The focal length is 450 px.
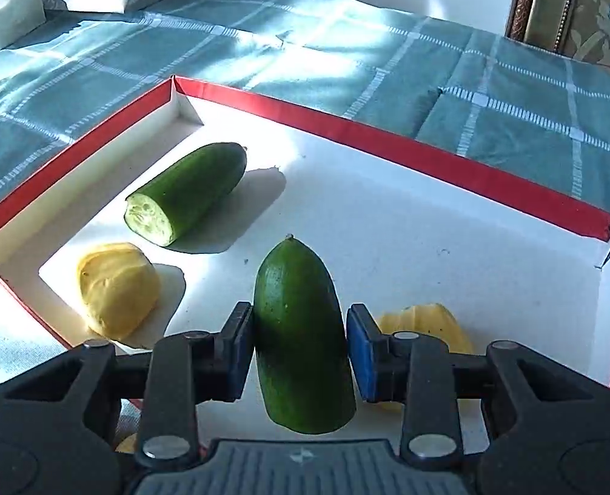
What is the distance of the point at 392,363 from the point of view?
0.095m

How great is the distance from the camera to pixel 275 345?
128 mm

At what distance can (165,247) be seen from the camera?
23.5 cm

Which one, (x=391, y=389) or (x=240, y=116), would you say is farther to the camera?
(x=240, y=116)

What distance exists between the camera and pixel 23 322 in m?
0.202

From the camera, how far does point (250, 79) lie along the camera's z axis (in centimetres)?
36.4

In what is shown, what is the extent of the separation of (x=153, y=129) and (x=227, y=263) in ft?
0.434

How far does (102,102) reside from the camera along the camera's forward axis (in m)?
0.337

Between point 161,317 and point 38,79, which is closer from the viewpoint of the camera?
point 161,317

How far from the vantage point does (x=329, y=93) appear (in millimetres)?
351

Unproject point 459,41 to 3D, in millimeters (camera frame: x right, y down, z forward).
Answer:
(171, -222, 440)

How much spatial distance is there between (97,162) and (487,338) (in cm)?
24.9

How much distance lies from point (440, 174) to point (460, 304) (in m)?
0.078

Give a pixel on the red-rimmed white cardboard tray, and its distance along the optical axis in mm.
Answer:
[456,160], 241 mm

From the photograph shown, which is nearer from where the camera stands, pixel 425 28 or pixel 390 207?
pixel 390 207

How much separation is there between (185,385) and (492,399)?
5.7cm

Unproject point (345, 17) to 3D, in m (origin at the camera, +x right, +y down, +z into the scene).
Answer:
(0.046, -0.257, 0.461)

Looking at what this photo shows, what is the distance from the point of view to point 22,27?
0.446 metres
